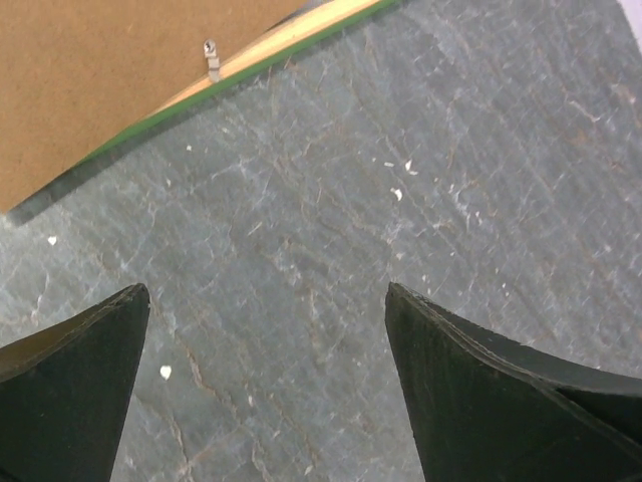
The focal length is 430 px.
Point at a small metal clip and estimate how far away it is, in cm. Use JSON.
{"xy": [210, 49], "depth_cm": 26.3}
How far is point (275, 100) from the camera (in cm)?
29.7
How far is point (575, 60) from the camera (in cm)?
40.7
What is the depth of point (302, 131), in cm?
30.0
